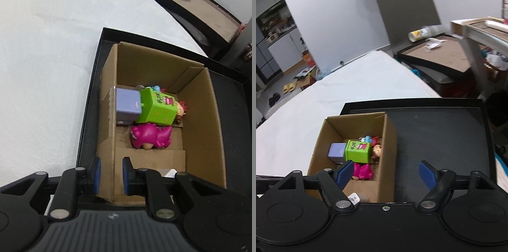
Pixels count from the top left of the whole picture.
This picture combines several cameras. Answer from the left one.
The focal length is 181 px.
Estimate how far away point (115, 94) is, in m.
0.18
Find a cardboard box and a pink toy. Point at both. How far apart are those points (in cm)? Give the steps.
Cardboard box: pixel (194, 102), depth ≈ 26.8 cm
Pink toy: pixel (150, 134), depth ≈ 24.7 cm
Offset across the image ≈ 9.4 cm
Depth offset = 26.8 - 24.7 = 2.1 cm
Total distance = √(offset across the image² + depth offset²) = √(9.4² + 2.1²) = 9.6 cm
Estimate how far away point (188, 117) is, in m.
0.28
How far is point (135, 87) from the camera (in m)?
0.30
